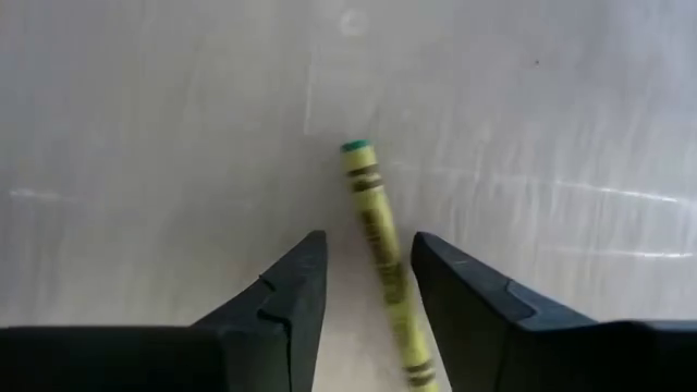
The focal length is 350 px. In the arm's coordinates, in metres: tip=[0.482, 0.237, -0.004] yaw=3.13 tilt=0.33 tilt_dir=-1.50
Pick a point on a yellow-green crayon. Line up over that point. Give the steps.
Yellow-green crayon: at (376, 233)
Spot straight below the gripper: (380, 254)
Error right in the image ≈ -0.002 m
Error up in the image ≈ 0.009 m
Image right, in the arm's axes = (cos(yaw), sin(yaw)) = (cos(3.13), sin(3.13)) = (-1.000, 0.012)
Image up, in the arm's axes = (-sin(yaw), cos(yaw)) = (-0.012, -1.000)
Move = error right × image right + error up × image up = -0.002 × (-1.000, 0.012) + 0.009 × (-0.012, -1.000) = (0.002, -0.009) m
New position = tip + move = (0.482, 0.237) + (0.002, -0.009) = (0.484, 0.228) m
Length of the move = √(0.002² + (-0.009)²) = 0.009 m
Lined up already (within 0.02 m)? 0.009 < 0.02, so yes
